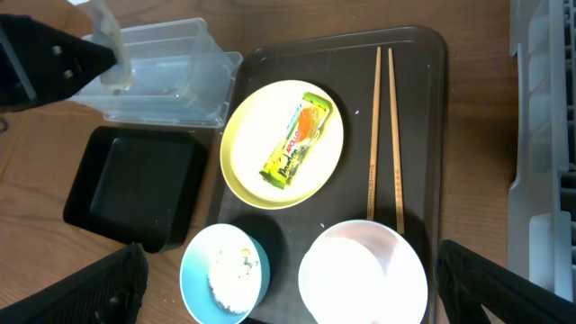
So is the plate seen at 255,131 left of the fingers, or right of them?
Going by the photo, left.
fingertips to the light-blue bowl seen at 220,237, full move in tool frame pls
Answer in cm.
It's 8.7 centimetres left, 18.3 centimetres down and 23.9 centimetres forward.
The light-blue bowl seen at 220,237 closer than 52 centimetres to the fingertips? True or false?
true
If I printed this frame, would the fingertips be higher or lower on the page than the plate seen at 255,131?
In the frame, the fingertips appear lower than the plate seen at 255,131.
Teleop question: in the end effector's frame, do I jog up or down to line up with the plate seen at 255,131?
To aim directly at the plate seen at 255,131, the end effector must shift, in its own frame, down.
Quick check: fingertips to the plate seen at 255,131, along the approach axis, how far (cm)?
About 34.7 centimetres.
